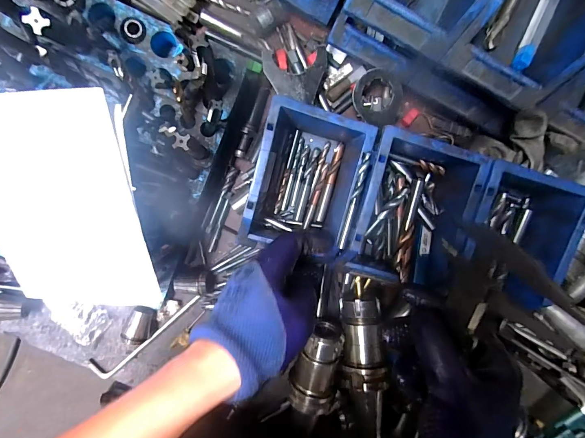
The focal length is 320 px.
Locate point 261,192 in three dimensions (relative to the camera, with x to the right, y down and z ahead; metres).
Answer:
(-0.035, -0.030, 0.356)

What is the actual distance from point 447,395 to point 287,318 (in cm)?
12.9

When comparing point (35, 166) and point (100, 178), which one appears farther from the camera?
point (100, 178)

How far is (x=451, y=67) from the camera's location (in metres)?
0.317

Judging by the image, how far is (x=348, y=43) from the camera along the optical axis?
36.1 centimetres

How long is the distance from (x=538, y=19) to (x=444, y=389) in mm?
384

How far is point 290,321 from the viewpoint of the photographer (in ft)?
0.775

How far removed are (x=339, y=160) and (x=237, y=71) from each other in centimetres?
14.5

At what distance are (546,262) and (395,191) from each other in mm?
163

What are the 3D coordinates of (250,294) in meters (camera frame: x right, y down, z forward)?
(-0.031, 0.056, 0.237)

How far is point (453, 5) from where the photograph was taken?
0.335m

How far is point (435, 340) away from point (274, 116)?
23.3cm

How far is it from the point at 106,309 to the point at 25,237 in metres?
0.125

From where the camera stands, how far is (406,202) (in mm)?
332

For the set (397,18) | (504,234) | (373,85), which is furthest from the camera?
(373,85)

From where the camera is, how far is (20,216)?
30.9 centimetres

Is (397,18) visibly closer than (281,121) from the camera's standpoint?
Yes

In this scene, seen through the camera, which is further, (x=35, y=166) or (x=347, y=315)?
(x=347, y=315)

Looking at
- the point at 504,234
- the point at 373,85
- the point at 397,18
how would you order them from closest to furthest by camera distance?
1. the point at 397,18
2. the point at 504,234
3. the point at 373,85

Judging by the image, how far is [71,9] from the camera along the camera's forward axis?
0.297 metres

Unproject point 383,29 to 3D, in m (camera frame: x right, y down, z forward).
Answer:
(0.086, -0.180, 0.308)

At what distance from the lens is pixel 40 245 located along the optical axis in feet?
1.082

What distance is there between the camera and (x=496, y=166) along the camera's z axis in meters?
0.294
